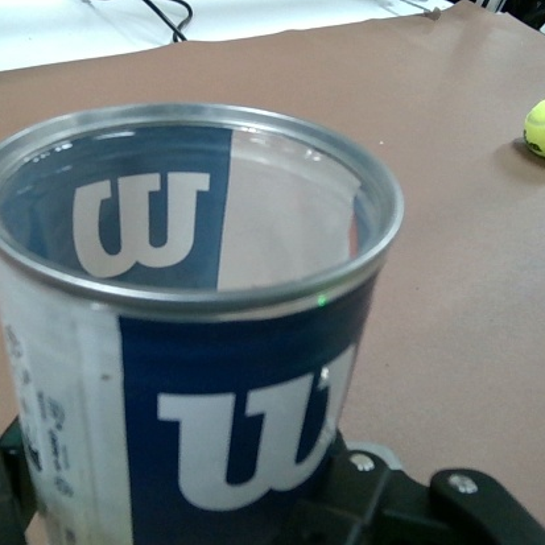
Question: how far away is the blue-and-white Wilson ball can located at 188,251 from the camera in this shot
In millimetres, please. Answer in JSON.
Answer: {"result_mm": 150}

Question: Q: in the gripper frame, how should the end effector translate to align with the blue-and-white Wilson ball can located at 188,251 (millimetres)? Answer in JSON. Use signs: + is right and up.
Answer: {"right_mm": 3, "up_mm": 58}

